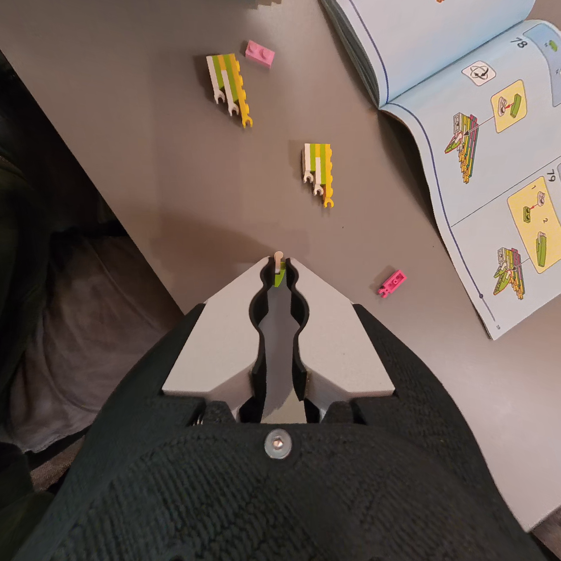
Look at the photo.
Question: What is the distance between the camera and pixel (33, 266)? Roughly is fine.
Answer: 21 centimetres

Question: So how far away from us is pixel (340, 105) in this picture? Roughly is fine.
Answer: 15 centimetres

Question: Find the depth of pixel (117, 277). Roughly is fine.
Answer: 24 centimetres

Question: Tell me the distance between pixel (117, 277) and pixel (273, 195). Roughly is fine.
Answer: 19 centimetres

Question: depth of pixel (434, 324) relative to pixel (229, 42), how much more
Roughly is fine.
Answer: 3 centimetres

